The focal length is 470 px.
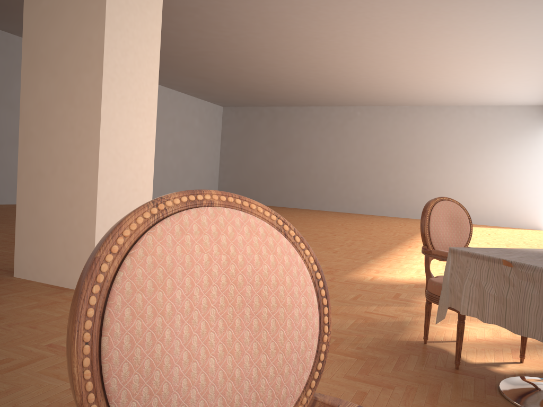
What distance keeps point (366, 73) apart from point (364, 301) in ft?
32.0

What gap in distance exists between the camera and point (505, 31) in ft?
28.2

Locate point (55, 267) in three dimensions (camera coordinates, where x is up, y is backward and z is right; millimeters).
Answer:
(-474, -3795, -1744)

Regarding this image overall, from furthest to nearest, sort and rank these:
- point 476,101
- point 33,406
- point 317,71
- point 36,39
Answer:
point 476,101 → point 317,71 → point 36,39 → point 33,406

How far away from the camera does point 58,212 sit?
3.77m

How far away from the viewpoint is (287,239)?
73 cm

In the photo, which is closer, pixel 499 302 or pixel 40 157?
pixel 499 302

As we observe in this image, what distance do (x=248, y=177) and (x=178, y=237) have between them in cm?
1889

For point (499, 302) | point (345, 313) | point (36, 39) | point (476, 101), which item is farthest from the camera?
point (476, 101)

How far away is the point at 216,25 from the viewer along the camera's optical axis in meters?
9.40

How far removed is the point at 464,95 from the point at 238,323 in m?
15.3

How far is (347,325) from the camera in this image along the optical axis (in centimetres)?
325

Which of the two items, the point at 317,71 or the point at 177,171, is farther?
the point at 177,171

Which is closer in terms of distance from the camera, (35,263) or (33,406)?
(33,406)

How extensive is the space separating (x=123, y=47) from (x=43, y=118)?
874 millimetres

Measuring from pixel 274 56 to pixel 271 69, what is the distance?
127cm

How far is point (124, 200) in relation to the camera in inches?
152

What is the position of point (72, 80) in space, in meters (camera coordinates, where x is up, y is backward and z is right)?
(1.00, -3.67, -1.55)

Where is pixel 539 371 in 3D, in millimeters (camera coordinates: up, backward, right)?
(-904, -2615, 1491)

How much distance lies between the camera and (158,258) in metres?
0.60

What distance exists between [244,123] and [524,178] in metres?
10.5

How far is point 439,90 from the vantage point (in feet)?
45.8

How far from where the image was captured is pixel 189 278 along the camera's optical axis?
2.02 ft
